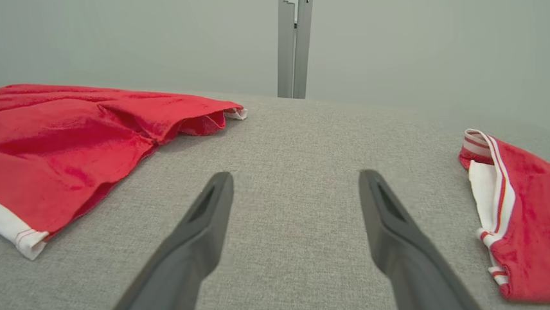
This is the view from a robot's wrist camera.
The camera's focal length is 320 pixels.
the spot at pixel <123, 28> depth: 737mm
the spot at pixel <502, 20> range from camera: 608mm
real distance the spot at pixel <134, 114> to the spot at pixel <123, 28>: 510mm
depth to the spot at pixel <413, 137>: 389mm
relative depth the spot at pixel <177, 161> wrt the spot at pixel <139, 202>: 47mm
